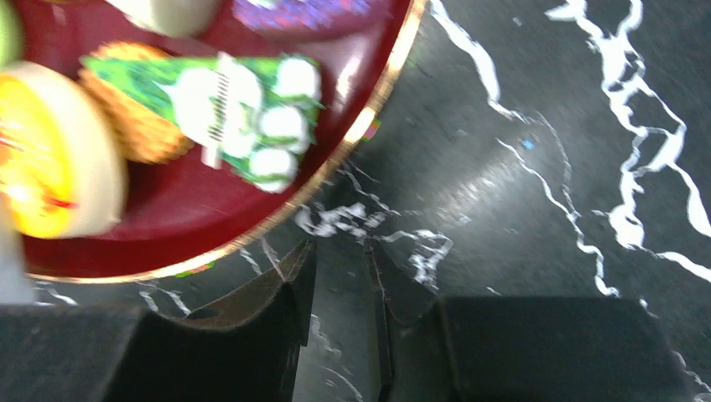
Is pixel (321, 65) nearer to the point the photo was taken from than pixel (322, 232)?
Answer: yes
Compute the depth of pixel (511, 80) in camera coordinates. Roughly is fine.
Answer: roughly 6 in
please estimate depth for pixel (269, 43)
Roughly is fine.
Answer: roughly 6 in
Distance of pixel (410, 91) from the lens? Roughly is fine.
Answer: roughly 6 in
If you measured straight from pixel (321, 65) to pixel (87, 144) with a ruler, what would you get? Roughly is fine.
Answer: roughly 4 in
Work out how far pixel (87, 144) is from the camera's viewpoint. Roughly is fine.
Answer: roughly 5 in
